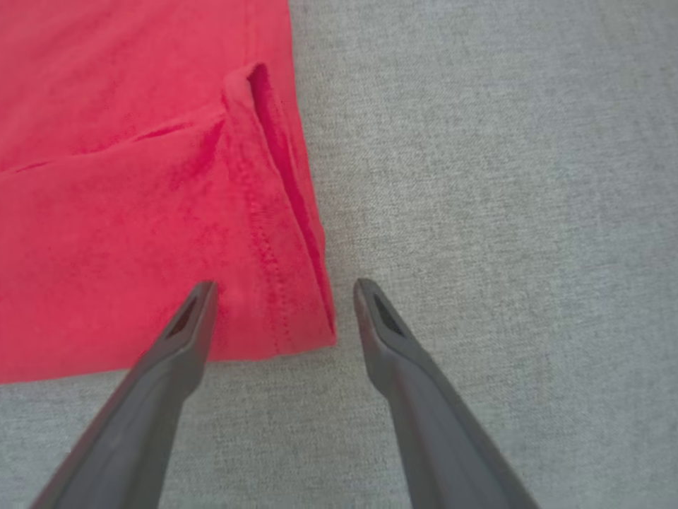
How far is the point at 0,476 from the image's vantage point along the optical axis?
9.6cm

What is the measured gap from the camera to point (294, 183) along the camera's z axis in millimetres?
117

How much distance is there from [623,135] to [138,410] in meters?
0.18

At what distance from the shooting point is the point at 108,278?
0.11m

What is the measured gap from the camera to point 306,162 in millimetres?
121

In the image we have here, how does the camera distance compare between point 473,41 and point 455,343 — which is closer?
point 455,343

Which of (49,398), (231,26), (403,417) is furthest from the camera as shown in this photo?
(231,26)

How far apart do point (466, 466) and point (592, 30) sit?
0.17 m

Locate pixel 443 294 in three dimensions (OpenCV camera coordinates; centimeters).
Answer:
(3.4, 1.3, 11.9)

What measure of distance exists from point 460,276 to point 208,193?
0.09 m

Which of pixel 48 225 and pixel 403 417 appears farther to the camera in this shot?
pixel 48 225

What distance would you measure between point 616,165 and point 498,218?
4.9cm

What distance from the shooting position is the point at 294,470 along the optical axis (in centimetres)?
10.6

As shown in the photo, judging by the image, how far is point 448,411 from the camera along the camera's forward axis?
65 mm

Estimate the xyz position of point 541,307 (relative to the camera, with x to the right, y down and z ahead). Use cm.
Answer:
(6.7, 1.8, 12.0)

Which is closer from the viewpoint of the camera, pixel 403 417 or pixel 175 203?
pixel 403 417

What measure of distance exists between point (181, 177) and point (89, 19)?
8.2 centimetres

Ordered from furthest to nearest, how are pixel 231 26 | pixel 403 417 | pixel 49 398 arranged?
pixel 231 26 > pixel 49 398 > pixel 403 417

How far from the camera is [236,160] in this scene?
11.6 cm

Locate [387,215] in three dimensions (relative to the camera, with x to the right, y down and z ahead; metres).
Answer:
(0.016, -0.013, 0.122)

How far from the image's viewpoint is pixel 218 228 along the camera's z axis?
116mm

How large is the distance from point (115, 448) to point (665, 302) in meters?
0.17

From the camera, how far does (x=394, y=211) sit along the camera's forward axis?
0.12 metres
